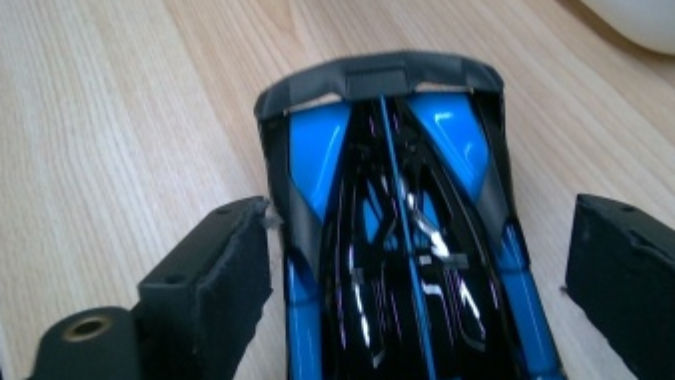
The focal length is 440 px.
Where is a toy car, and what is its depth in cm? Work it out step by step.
Position in the image: (420, 345)
Opposite edges: (284, 261), (522, 235)
Apparent span = √((522 - 284)² + (261 - 235)²) = 239 px
Physical span ≈ 5.3 cm
Depth = focal length · physical span / apparent span = 440 · 5.3 / 239 = 9.8 cm
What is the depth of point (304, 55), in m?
0.166
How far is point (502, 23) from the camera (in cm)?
17.4
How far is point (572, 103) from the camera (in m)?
0.159
